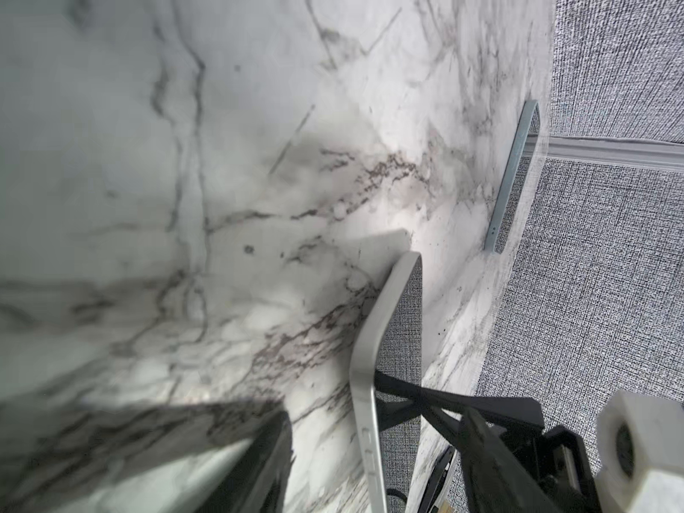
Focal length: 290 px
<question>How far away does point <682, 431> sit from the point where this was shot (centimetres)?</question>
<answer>8.6 centimetres</answer>
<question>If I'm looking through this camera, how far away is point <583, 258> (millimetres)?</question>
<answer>583 millimetres</answer>
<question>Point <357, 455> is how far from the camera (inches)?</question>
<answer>6.2 inches</answer>
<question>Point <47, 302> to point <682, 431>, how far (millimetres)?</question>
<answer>174 millimetres</answer>
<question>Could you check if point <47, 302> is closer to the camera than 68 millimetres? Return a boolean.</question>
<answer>True</answer>
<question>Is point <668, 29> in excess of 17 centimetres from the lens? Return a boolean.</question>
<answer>True</answer>
